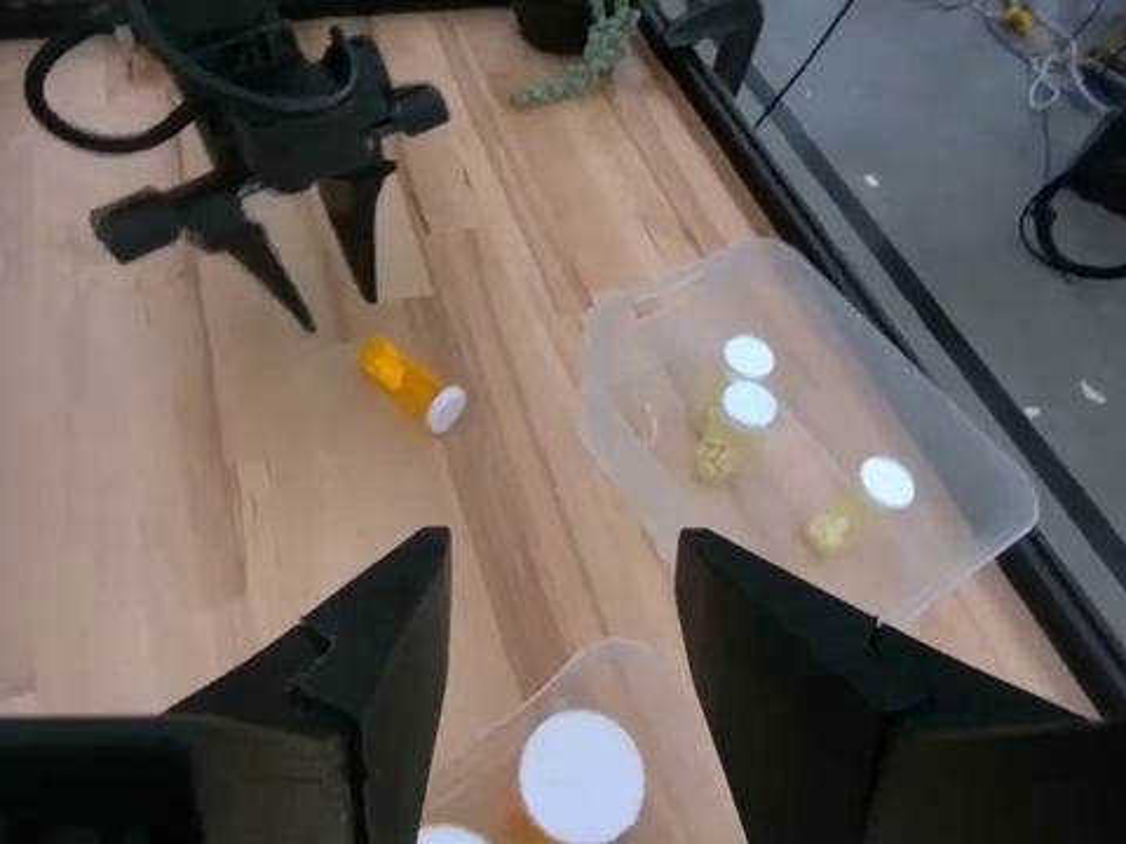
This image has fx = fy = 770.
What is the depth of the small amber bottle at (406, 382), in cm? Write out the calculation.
Physical size ≈ 6.6 cm
Opposite edges: (362, 353), (457, 417)
Size in the image = √((457 − 362)² + (417 − 353)²) = 115 px
Depth = focal length × physical size ÷ size in the image = 770 × 6.6 ÷ 115 = 44.2 cm
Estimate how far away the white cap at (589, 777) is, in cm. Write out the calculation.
Physical size ≈ 4.4 cm
Opposite edges: (519, 777), (643, 777)
Size in the image = 643 − 519 = 124 px
Depth = focal length × physical size ÷ size in the image = 770 × 4.4 ÷ 124 = 27.3 cm
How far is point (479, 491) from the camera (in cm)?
40.3
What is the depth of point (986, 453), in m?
0.356
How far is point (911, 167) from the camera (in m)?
2.064
